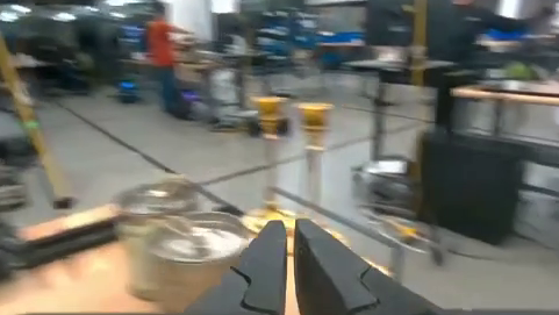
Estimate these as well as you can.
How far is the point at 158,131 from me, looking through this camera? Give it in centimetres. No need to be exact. 439
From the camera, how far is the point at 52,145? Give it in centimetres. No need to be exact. 389
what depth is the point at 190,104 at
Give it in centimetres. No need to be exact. 464
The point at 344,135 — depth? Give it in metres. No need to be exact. 4.18
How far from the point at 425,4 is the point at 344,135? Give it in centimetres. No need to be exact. 214
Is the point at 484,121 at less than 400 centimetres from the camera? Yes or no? Yes
